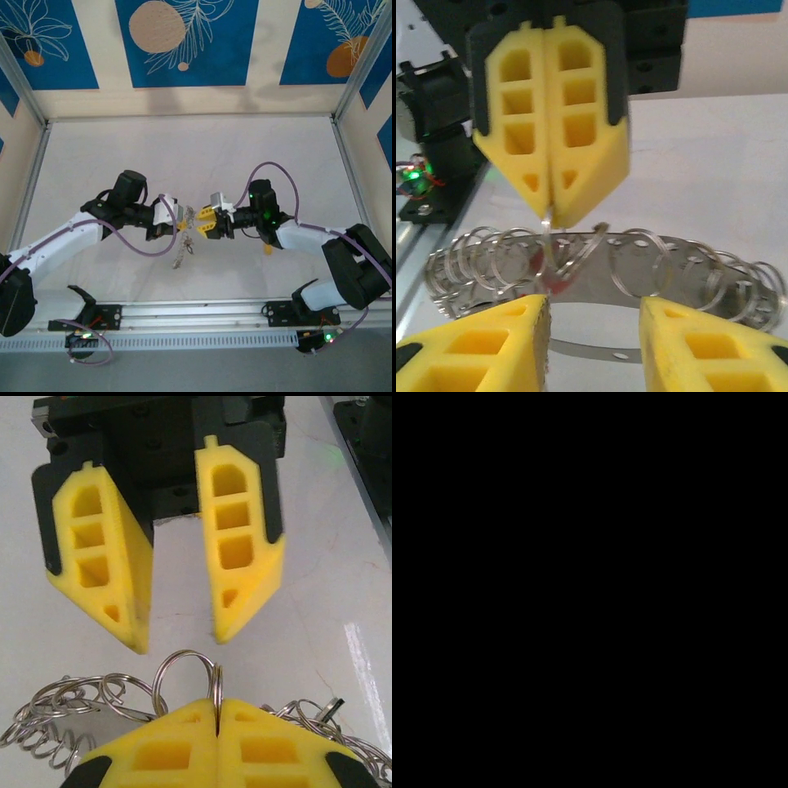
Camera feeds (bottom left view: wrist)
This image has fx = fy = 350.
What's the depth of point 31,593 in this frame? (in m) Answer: I'd estimate 0.34 metres.
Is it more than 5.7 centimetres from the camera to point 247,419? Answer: yes
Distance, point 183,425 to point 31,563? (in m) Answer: Roughly 0.28 metres.
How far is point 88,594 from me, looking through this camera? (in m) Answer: Around 0.12 metres.
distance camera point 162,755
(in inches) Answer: It's roughly 3 inches from the lens.
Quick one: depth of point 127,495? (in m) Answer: Estimated at 0.14 metres.
